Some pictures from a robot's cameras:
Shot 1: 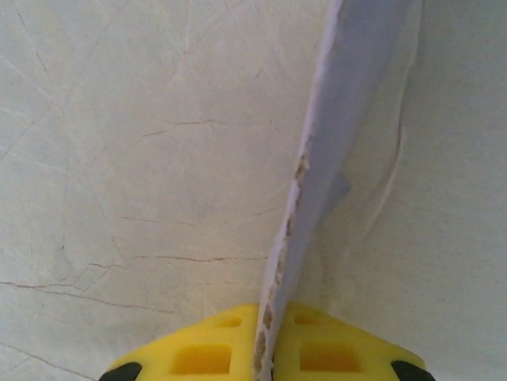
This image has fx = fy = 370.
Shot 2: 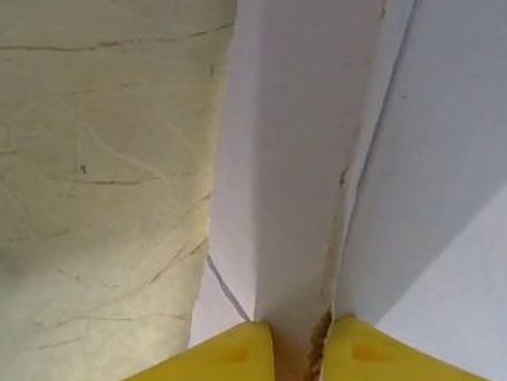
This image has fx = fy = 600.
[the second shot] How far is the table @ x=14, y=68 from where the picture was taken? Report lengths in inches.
3.0

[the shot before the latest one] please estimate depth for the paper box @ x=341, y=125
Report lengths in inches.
3.3

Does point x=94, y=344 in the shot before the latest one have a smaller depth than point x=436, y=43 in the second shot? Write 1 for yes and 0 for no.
0

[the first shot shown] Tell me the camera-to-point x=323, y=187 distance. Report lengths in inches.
3.4

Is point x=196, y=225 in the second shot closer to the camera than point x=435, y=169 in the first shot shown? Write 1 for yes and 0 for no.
0

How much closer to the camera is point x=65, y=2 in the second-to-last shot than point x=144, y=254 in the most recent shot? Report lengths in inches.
0.9

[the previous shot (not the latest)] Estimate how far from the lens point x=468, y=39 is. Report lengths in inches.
3.2

